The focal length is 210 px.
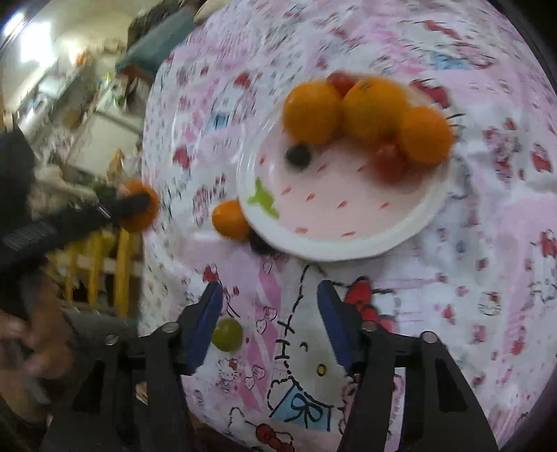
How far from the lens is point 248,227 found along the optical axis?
0.624 ft

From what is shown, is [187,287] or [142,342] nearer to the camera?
[142,342]

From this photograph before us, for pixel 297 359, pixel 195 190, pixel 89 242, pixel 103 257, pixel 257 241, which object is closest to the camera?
pixel 297 359

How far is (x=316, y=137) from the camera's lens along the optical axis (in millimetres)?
171

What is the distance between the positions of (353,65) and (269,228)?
218 millimetres

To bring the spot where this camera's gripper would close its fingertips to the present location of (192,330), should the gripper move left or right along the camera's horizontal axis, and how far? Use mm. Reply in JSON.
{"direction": "left", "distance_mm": 33}

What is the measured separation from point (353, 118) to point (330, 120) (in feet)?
0.069

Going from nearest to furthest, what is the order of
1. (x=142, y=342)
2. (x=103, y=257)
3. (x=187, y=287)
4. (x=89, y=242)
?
(x=142, y=342) < (x=187, y=287) < (x=89, y=242) < (x=103, y=257)

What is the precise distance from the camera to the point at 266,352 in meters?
0.164

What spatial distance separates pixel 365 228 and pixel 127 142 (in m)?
2.737

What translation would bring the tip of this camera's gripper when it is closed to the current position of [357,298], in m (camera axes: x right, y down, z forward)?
(0.061, 0.011, 0.010)

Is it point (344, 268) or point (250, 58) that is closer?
point (344, 268)

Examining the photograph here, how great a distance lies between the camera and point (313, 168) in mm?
195

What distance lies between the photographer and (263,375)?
0.154 m

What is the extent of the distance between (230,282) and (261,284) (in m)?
0.035

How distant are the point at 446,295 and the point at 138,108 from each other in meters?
0.963

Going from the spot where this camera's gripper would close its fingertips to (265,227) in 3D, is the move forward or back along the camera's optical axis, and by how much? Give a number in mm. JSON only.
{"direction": "forward", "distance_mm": 44}

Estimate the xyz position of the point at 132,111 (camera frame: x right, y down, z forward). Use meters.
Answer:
(-0.540, -0.474, 0.617)

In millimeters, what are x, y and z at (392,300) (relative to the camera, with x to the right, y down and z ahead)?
(84, 47, 124)

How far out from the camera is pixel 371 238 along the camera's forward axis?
0.434 ft

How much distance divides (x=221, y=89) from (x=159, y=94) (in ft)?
0.587

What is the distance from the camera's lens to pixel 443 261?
0.113 m

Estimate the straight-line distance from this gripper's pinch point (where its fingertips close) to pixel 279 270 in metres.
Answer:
0.056

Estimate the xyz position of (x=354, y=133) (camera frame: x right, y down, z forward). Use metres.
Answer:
(0.070, -0.081, 0.155)

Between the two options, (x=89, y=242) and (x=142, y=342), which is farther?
(x=89, y=242)

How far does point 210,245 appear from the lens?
0.234 meters

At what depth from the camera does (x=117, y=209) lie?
0.119 metres
